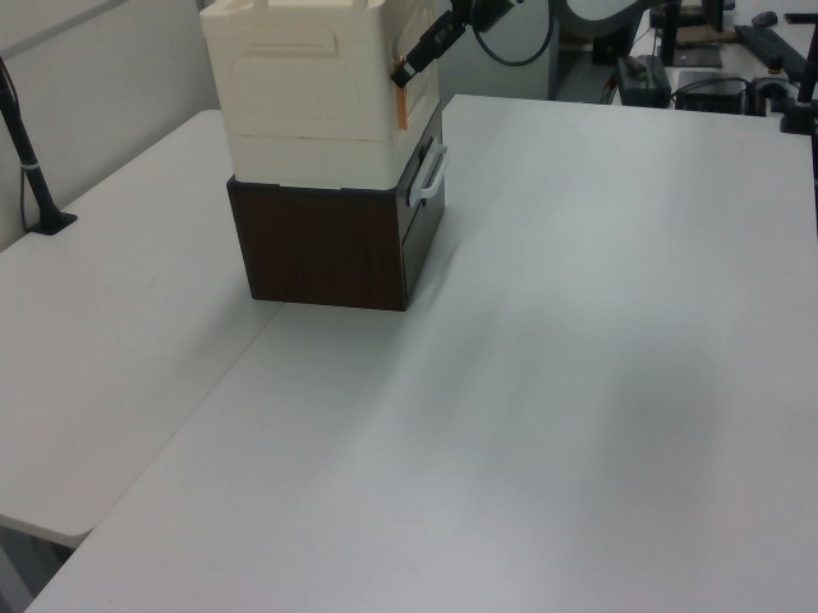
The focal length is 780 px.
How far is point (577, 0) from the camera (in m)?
0.81
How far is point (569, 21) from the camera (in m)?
0.83
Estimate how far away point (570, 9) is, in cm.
81.7
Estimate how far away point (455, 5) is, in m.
0.94
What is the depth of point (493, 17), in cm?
95.0
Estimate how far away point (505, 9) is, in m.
0.95
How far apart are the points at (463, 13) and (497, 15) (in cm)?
4.3
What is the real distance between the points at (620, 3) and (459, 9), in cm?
21.8
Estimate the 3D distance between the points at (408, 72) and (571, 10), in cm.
25.9
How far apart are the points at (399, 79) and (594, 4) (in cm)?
29.9
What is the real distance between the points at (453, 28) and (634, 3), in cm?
24.0
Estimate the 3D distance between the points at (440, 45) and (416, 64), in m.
0.05
